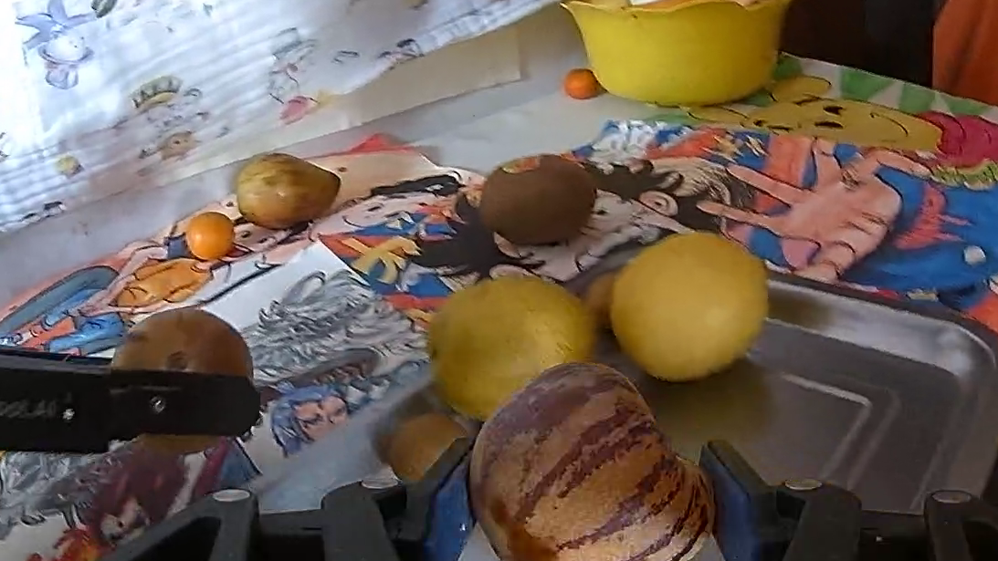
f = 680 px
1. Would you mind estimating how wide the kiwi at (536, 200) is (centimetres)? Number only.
7
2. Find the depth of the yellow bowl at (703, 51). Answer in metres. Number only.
0.53
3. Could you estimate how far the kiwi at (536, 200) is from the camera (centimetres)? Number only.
36
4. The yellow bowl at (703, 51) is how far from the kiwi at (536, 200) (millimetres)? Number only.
256
